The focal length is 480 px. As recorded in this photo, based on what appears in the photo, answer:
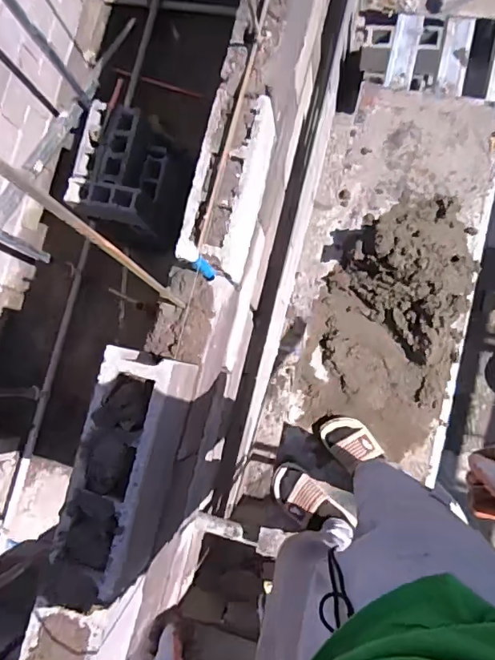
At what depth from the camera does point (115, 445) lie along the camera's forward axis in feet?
2.67

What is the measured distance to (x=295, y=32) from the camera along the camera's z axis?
1157 mm

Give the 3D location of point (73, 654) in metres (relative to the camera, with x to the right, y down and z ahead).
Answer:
(-0.276, 0.514, 0.758)

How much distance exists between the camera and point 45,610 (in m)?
0.77

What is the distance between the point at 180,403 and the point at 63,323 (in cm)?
212.3

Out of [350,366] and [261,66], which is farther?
[350,366]

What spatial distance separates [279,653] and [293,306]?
7.366 ft

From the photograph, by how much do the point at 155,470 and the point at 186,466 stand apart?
237 millimetres

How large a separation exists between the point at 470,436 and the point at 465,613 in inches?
92.59

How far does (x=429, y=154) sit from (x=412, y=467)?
0.83 meters

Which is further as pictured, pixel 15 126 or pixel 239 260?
pixel 15 126

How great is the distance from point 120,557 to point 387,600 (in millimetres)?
499

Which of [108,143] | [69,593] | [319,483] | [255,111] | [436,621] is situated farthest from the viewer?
[108,143]

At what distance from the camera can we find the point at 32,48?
2.34 m

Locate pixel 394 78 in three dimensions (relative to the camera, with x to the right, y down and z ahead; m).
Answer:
(0.408, -0.700, 1.331)

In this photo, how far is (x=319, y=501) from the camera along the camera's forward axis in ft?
3.97

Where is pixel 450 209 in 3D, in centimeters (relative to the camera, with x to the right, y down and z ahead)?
(54.4, -32.3, 128.4)

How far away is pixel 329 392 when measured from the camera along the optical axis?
4.214ft

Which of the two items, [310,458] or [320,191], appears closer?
[310,458]

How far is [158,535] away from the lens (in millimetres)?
971

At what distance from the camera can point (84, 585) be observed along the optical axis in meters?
0.77

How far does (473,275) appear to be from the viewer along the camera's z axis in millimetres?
1264

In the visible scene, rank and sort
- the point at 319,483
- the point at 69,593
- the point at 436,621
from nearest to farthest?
1. the point at 436,621
2. the point at 69,593
3. the point at 319,483
